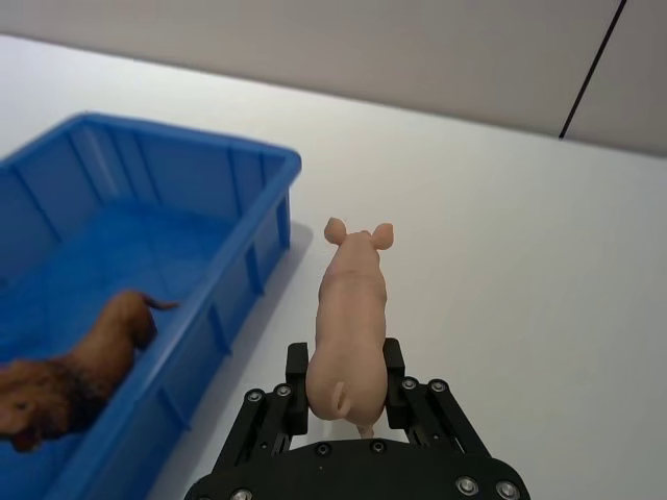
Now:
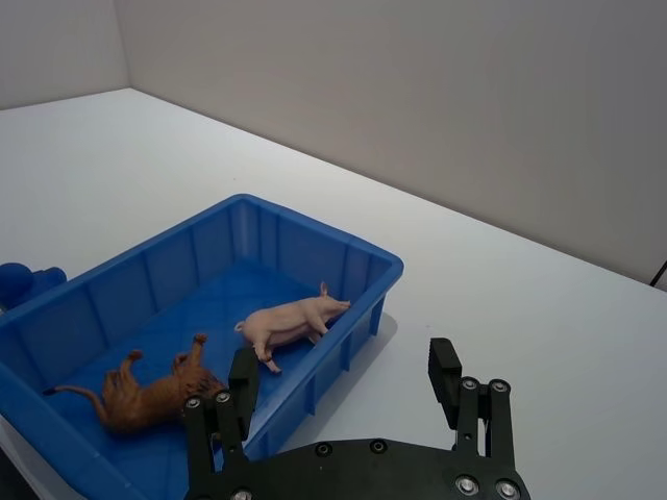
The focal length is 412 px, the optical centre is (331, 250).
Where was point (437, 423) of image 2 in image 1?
hidden
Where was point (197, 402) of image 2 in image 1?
on the gripper
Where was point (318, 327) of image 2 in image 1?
hidden
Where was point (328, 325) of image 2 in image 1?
hidden
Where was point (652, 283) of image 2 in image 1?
[562, 135]
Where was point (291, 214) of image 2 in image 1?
[152, 126]
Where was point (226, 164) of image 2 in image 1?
[74, 95]
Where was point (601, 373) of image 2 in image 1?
[529, 232]
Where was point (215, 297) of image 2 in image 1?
[84, 251]
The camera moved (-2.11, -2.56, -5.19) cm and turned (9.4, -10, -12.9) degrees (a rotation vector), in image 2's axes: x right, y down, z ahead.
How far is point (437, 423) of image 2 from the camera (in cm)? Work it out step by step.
Same point in image 1: hidden, so can't triangulate
Estimated depth ≈ 29.4 cm
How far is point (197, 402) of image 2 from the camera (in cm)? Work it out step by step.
Same point in image 1: it moves with the camera, so can't triangulate
Estimated depth ≈ 14.6 cm
